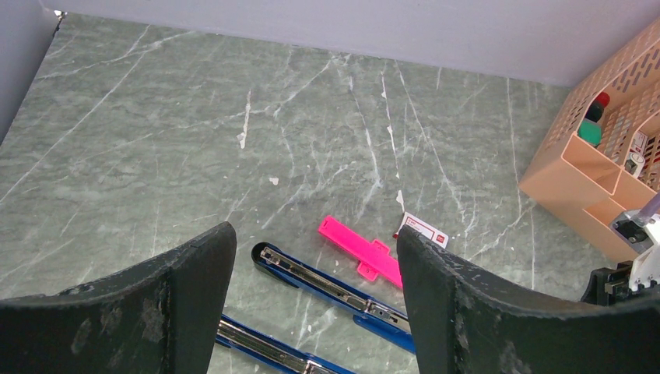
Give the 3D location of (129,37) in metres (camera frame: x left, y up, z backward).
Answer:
(0.306, 0.232, -0.509)

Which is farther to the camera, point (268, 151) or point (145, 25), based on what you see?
point (145, 25)

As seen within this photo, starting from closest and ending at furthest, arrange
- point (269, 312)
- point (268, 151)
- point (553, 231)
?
point (269, 312)
point (268, 151)
point (553, 231)

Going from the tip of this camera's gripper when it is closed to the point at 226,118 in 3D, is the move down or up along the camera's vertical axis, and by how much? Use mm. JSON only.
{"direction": "up", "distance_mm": 118}

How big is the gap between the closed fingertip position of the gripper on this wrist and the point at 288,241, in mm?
273

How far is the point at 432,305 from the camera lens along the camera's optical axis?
0.10 m

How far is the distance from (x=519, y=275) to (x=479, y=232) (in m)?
0.08

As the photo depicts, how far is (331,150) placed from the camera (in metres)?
0.49

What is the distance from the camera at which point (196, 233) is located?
1.299 feet

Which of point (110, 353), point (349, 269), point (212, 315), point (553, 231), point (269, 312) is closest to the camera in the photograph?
point (110, 353)

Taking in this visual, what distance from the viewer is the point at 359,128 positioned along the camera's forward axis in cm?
52.3

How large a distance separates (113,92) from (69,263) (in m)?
0.24

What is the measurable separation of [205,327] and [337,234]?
0.30 metres

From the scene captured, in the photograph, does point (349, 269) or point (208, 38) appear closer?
point (349, 269)

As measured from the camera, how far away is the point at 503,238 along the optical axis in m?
0.49

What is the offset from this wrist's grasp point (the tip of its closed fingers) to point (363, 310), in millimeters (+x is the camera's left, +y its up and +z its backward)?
(-44, -118, -225)

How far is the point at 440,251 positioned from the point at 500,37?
0.62 meters

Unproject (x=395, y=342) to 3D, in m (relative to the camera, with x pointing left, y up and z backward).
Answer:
(-0.076, -0.175, -0.381)

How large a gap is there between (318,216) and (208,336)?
1.065 feet

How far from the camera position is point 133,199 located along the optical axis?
0.40m

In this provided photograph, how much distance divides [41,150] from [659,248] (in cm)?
66.9

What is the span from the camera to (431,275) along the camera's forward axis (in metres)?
0.10

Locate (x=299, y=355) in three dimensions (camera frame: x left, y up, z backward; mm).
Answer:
(30, -167, -336)

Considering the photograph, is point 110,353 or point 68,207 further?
point 68,207

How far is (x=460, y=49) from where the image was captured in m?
0.61

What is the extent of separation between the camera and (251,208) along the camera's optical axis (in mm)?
425

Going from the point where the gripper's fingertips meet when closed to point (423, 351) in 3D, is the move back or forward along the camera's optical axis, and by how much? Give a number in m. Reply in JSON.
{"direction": "back", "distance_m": 0.042}
